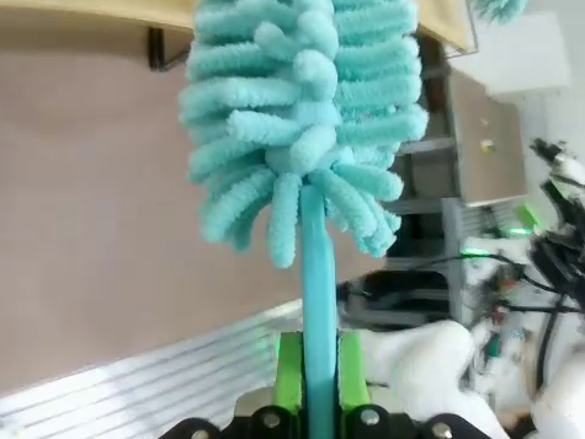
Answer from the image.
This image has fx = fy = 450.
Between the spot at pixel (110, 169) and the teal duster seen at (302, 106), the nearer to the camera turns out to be the teal duster seen at (302, 106).
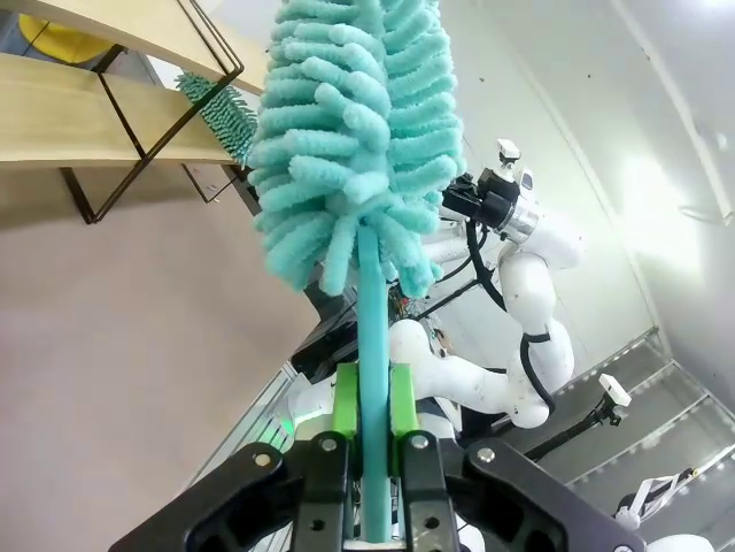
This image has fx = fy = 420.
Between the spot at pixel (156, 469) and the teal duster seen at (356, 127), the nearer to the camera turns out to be the teal duster seen at (356, 127).
